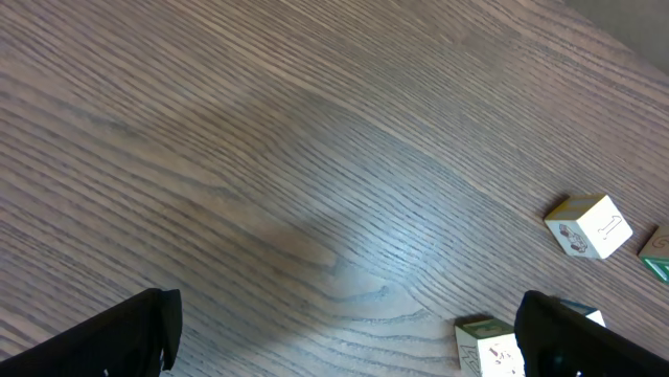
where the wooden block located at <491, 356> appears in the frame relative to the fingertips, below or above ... below
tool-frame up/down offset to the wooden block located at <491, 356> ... down 102 mm
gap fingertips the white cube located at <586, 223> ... 197 mm
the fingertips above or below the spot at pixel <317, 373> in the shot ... above
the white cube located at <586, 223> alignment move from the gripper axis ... right 158 mm and down 40 mm
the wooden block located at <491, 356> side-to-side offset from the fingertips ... right 91 mm
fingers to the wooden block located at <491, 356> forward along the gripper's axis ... 63 mm
